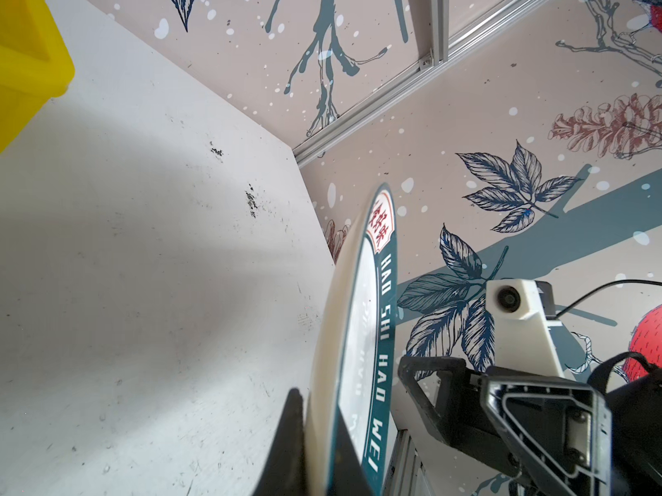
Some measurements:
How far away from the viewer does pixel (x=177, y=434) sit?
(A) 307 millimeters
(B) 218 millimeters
B
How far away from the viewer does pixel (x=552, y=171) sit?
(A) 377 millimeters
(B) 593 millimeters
B
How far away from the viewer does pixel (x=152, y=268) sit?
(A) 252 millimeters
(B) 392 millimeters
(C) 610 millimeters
A
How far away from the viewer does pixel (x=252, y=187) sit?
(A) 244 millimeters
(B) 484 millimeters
B
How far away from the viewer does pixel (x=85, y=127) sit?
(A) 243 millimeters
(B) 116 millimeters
A
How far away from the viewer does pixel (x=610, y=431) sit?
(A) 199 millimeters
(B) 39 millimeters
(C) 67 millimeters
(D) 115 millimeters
A
